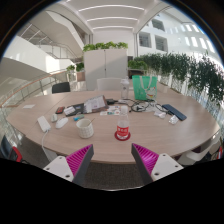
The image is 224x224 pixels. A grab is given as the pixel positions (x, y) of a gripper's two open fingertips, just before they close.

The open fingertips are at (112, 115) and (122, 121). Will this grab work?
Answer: No

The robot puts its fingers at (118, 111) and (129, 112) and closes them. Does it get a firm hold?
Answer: Yes

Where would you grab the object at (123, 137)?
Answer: [[116, 115], [131, 112]]

